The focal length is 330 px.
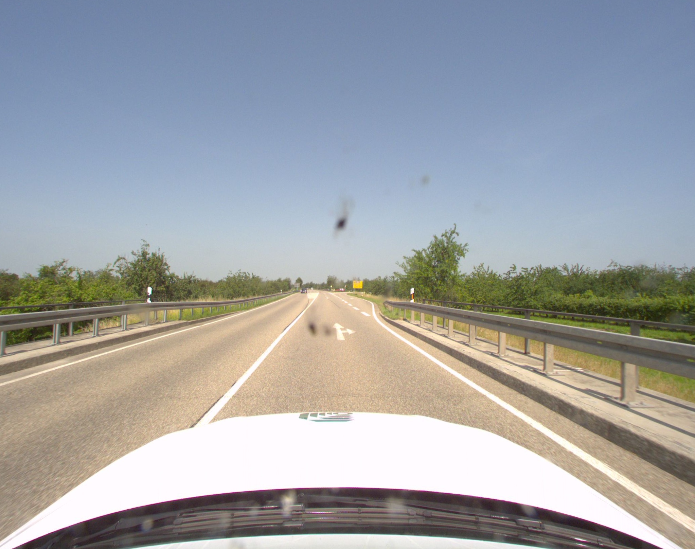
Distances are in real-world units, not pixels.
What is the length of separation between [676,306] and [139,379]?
40.6 meters

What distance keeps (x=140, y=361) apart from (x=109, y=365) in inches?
21.2

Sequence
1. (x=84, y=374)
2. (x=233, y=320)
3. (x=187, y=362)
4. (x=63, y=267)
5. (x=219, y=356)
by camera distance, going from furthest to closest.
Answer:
(x=63, y=267), (x=233, y=320), (x=219, y=356), (x=187, y=362), (x=84, y=374)

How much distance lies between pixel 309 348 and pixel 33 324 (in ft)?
19.7

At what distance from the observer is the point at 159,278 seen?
2711 cm

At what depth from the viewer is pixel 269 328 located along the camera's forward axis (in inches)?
461

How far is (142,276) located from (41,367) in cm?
2307

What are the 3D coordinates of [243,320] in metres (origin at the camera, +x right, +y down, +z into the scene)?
(-5.00, 2.16, 15.26)

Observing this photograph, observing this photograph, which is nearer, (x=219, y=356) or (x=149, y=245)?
(x=219, y=356)

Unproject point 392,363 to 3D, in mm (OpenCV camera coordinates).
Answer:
(878, 1760, 6597)

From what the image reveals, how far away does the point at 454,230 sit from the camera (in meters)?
25.4

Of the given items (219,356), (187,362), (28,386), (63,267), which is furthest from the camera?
(63,267)

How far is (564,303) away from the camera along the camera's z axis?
42.0m

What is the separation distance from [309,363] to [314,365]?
0.35 metres

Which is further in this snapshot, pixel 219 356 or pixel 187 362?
pixel 219 356

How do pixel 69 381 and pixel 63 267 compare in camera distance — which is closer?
pixel 69 381

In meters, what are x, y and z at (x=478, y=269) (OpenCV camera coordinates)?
(18.09, -0.58, 47.83)

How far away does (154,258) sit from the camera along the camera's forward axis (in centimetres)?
2705

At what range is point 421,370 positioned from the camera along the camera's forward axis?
6.13 m

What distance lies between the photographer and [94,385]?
482cm

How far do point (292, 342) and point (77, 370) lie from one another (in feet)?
15.5

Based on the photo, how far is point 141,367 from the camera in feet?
19.5

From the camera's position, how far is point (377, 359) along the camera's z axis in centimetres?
687
